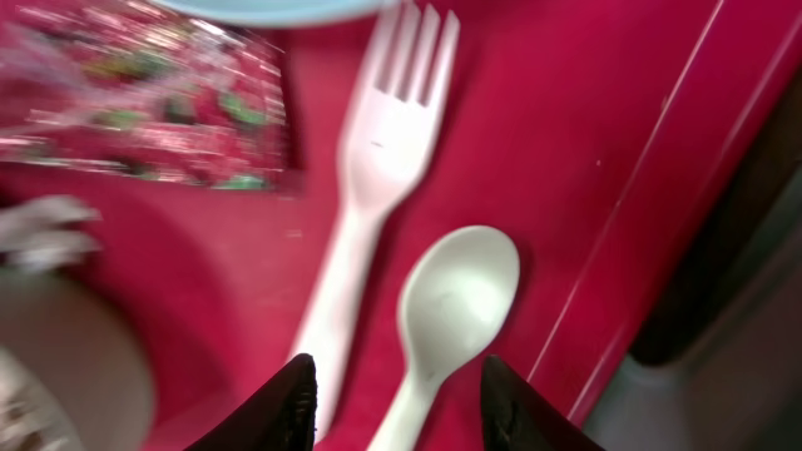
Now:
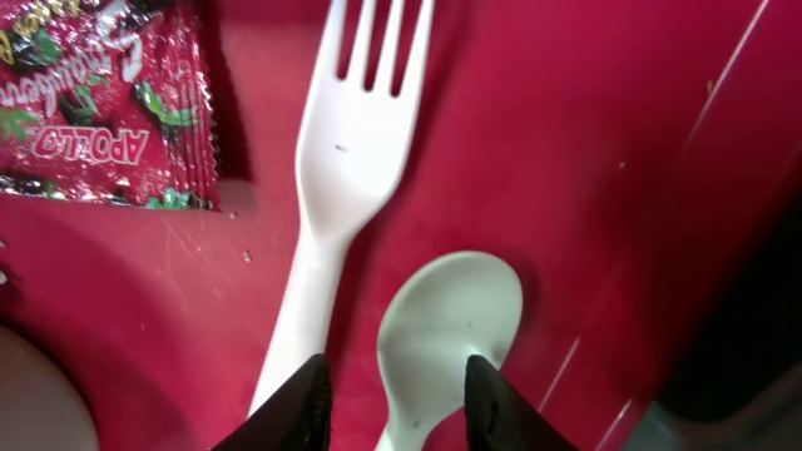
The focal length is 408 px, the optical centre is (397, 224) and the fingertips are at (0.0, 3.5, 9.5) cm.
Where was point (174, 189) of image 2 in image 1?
[247, 174]
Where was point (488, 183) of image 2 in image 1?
[493, 172]
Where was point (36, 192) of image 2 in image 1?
[133, 174]
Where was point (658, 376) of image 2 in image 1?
[627, 335]
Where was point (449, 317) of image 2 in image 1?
[460, 280]
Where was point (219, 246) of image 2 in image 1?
[275, 221]
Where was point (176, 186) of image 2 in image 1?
[248, 171]
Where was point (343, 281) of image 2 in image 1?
[377, 250]
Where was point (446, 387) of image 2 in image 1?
[457, 343]
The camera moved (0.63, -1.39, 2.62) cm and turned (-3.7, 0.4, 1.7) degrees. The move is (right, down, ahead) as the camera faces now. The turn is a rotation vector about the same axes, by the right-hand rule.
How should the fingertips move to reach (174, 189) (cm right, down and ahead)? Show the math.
Match in image 1: (247, 174)
Lens distortion: small
With the camera's turn undone = (247, 174) rotated by (3.7, -0.4, -1.7) degrees = (240, 151)
Shift in x = 240 - 174 = 66 px
Pixels from centre = 240 - 397 = -157 px
Depth = (focal length * move right - pixels from centre * move ahead) / shift = (408 * 0.63 - (-157) * 2.62) / 66 = (257.04 - (-411.34)) / 66 = 668.38 / 66 = 10.1 cm
Right of the camera = (x - centre x) * depth / focal length = (174 - 397) * 10.1 / 408 = -5.5 cm
Down from the camera = (y - centre y) * depth / focal length = (189 - 224) * 10.1 / 408 = -0.9 cm
Offset = (right, down, depth) - fingertips = (-5.5, -0.9, 10.1) - (0.0, 3.5, 9.5) = (-5.5, -4.4, 0.6) cm
Would closing now pinch that exact spot? no
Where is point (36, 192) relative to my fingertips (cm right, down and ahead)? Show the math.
Match in image 1: (133, 174)
Lens distortion: small
With the camera's turn undone = (133, 174) rotated by (3.7, -0.4, -1.7) degrees = (125, 155)
Shift in x = 125 - 36 = 89 px
Pixels from centre = 125 - 397 = -272 px
Depth = (focal length * move right - pixels from centre * move ahead) / shift = (408 * 0.63 - (-272) * 2.62) / 89 = (257.04 - (-712.64)) / 89 = 969.68 / 89 = 10.9 cm
Right of the camera ≈ -9.8 cm
Down from the camera ≈ -0.9 cm
Offset = (right, down, depth) - fingertips = (-9.8, -0.9, 10.9) - (0.0, 3.5, 9.5) = (-9.8, -4.4, 1.4) cm
Would closing now pinch that exact spot? no
